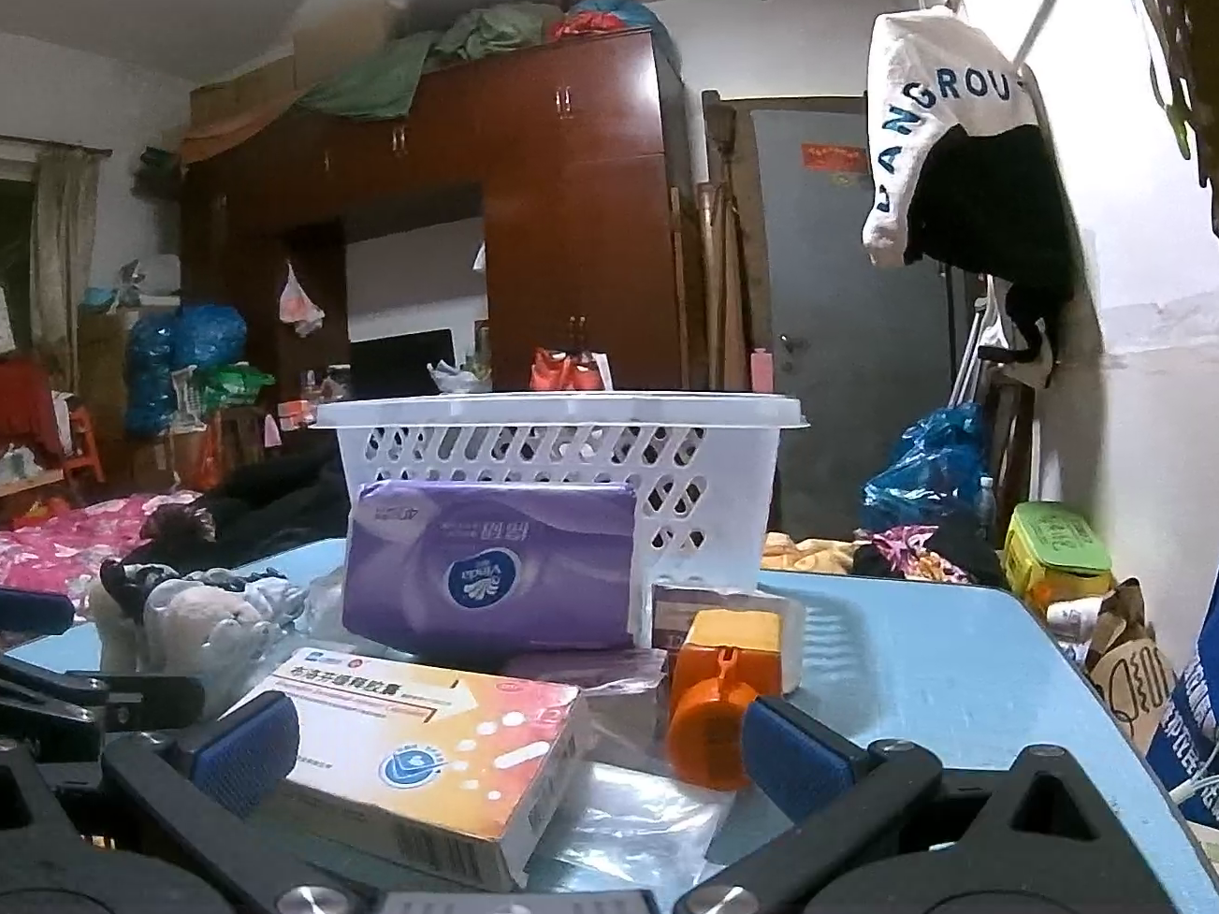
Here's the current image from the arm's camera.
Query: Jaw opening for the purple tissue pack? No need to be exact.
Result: Around 0.07 m across.
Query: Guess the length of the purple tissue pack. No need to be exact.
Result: It comes to about 0.12 m.
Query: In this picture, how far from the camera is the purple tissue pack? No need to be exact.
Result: I'd say 0.28 m.
